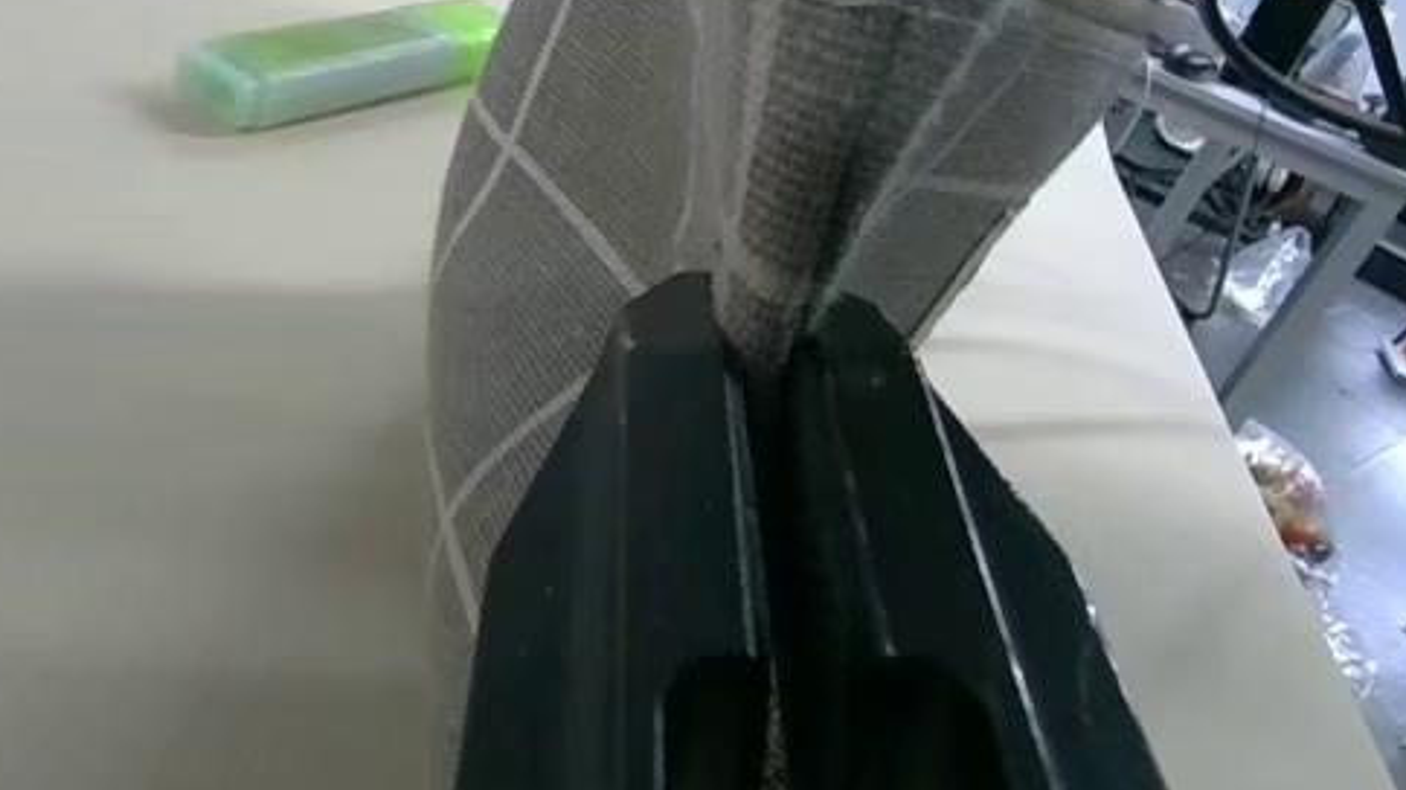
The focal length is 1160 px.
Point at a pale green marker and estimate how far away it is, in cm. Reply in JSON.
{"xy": [338, 59], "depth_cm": 27.6}
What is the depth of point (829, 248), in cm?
7.4
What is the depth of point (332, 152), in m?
0.271
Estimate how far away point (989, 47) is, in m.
0.072
